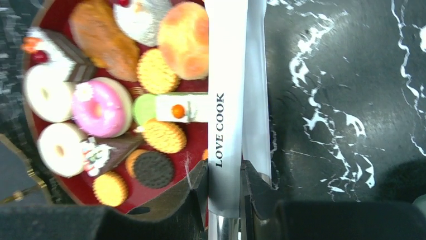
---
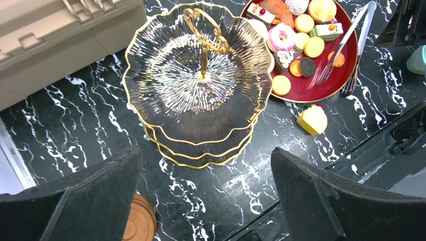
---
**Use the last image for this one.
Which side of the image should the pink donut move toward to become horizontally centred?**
Left.

